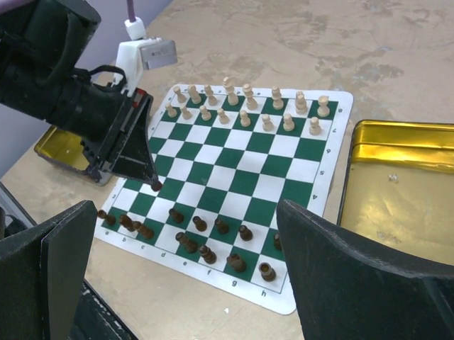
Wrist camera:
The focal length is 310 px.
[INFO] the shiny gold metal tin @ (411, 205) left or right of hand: right
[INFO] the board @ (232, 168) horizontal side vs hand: right
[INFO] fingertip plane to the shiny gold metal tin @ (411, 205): 0.11 m
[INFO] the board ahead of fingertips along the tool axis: 0.22 m
